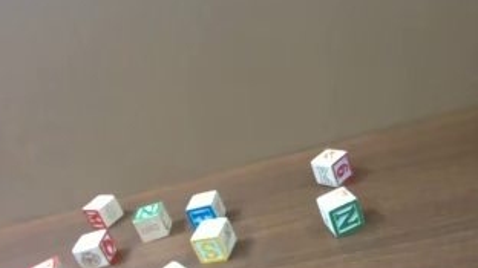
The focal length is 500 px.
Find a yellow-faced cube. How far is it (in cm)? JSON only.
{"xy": [215, 238], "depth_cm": 46.5}
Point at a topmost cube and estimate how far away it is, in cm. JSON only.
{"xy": [330, 164], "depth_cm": 52.9}
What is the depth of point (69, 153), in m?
0.67
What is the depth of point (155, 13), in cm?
58.7
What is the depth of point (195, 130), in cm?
65.1
